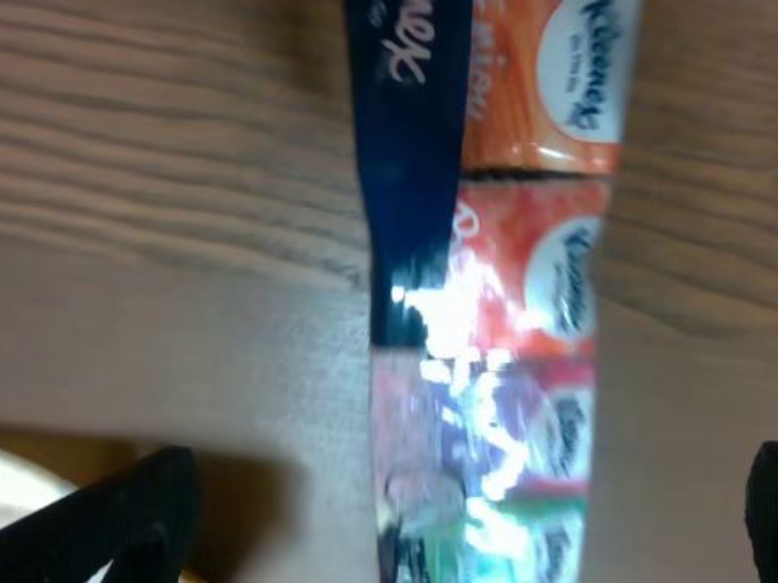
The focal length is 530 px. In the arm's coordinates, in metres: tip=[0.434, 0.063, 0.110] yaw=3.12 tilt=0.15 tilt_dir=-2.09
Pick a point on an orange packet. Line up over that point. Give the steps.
Orange packet: pixel (553, 46)
Going straight down, the gripper lands at: (429, 343)
Gap right in the image ≈ 0.030 m
Gap up in the image ≈ 0.080 m
Image right, in the arm's axes = (cos(yaw), sin(yaw)) = (cos(3.12), sin(3.12)) = (-1.000, 0.022)
Image up, in the arm's axes = (-sin(yaw), cos(yaw)) = (-0.022, -1.000)
Move = gap right × image right + gap up × image up = 0.030 × (-1.000, 0.022) + 0.080 × (-0.022, -1.000) = (-0.032, -0.079) m
Goal = tip + move = (0.434, 0.063) + (-0.032, -0.079) = (0.402, -0.016) m
Length of the move = √((-0.032)² + (-0.079)²) = 0.085 m
Lined up already (within 0.02 m)? 0.085 ≥ 0.02, so no
